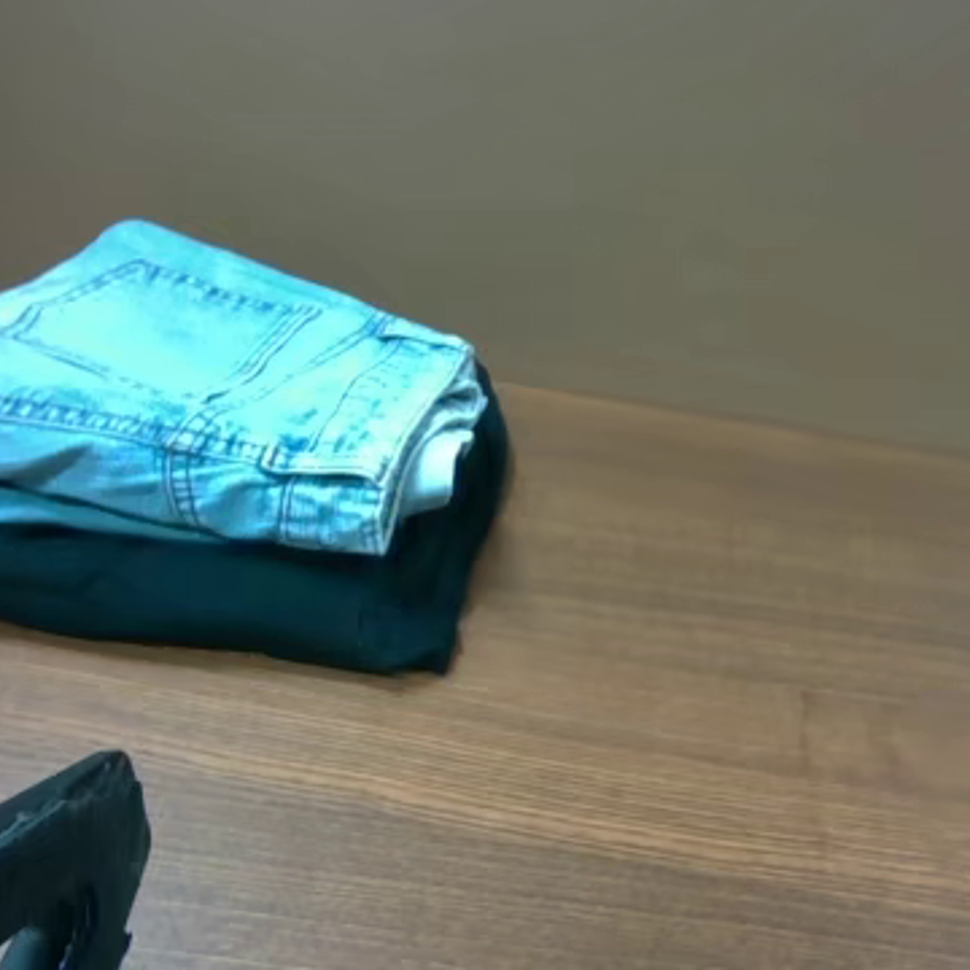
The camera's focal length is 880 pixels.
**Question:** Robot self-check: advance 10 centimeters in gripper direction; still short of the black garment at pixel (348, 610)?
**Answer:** Yep

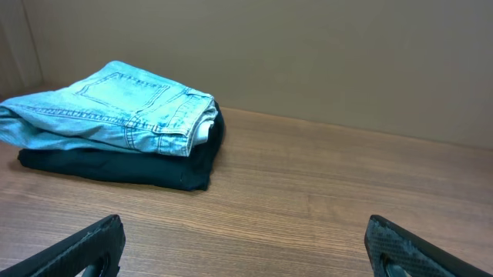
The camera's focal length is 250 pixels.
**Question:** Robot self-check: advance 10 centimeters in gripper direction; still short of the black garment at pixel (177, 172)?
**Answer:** Yep

